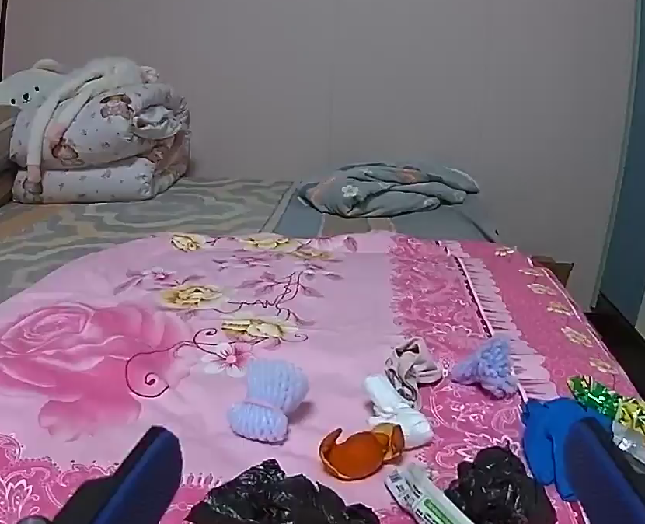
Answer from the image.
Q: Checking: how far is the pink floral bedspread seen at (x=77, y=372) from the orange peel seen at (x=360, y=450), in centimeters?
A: That's roughly 32.5 centimeters.
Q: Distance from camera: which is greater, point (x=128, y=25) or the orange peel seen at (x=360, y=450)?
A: Point (x=128, y=25) is the farther one.
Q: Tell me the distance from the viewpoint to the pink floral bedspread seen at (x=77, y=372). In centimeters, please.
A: The pink floral bedspread seen at (x=77, y=372) sits about 47.0 centimeters away.
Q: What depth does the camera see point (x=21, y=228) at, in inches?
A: Maybe 49.4 inches.
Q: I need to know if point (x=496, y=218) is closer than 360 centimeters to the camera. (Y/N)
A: Y
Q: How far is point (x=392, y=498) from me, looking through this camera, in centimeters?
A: The depth is 32.9 centimeters.
